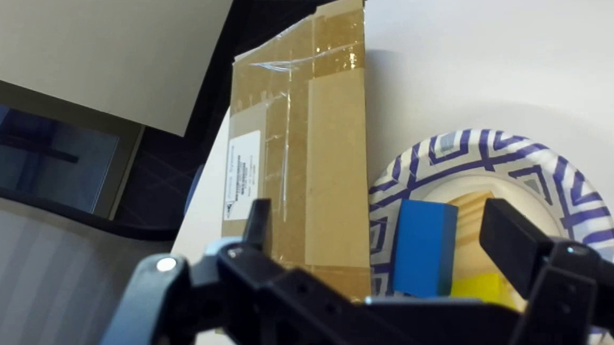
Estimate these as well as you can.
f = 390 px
Prompt: Find out if the patterned plate located at (x=490, y=141) is farther than 40 cm from the camera
Return a boolean.
Response: false

Prompt: What is the direct line distance between the yellow block located at (x=482, y=289) and the blue block located at (x=423, y=246)? Measure in centimetres.
Response: 4.3 cm

Prompt: Tell me the distance between the camera and the blue block located at (x=423, y=246). Measure in centimetres.
Response: 26.0 cm

